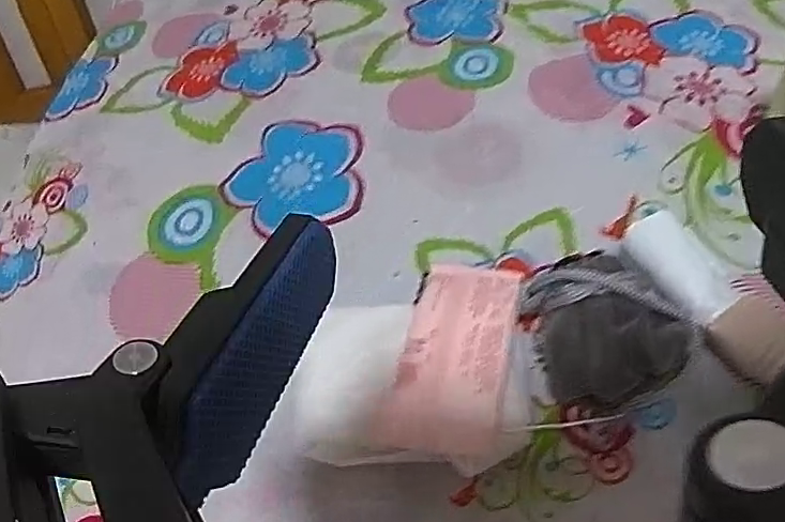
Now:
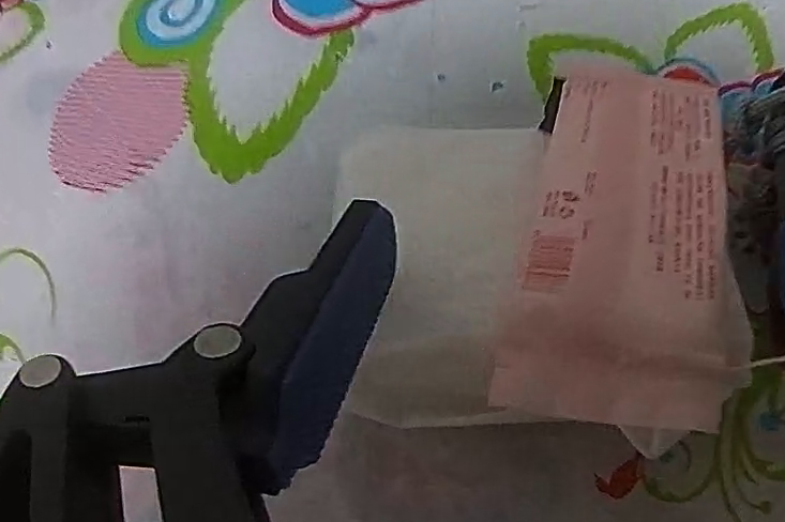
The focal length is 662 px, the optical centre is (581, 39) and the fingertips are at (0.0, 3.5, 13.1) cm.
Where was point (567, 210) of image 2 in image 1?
[418, 349]
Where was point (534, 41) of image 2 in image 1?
[419, 244]
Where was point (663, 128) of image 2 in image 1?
[478, 302]
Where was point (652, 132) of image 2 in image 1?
[471, 305]
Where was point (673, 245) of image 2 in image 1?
[474, 366]
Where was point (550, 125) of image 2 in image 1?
[418, 301]
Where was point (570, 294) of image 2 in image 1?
[416, 394]
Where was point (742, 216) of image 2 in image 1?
[534, 345]
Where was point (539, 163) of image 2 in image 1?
[408, 322]
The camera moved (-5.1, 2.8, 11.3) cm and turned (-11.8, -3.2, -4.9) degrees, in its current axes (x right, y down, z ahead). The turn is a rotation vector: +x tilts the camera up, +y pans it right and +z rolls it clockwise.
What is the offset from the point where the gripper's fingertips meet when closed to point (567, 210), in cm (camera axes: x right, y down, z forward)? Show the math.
In image 1: (418, 349)
Lens distortion: too large to triangulate
Depth ≈ 12.7 cm
Right of the camera = (x − centre x) × depth ÷ focal length = (567 − 581) × 12.7 ÷ 662 = -0.3 cm
Down from the camera = (y − centre y) × depth ÷ focal length = (210 − 39) × 12.7 ÷ 662 = 3.3 cm
From the fingertips = (right, down, depth) − fingertips = (-0.3, 3.3, 12.7) − (0.0, 3.5, 13.1) = (-0.3, -0.2, -0.4) cm
Is that point where the fingertips would close? yes
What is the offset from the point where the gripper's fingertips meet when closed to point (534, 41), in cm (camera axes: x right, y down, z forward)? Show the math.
In image 1: (419, 244)
Lens distortion: too large to triangulate
Depth ≈ 20.4 cm
Right of the camera = (x − centre x) × depth ÷ focal length = (534 − 581) × 20.4 ÷ 662 = -1.4 cm
Down from the camera = (y − centre y) × depth ÷ focal length = (41 − 39) × 20.4 ÷ 662 = 0.1 cm
From the fingertips = (right, down, depth) − fingertips = (-1.4, 0.1, 20.4) − (0.0, 3.5, 13.1) = (-1.4, -3.4, 7.3) cm
Is that point where the fingertips would close? no
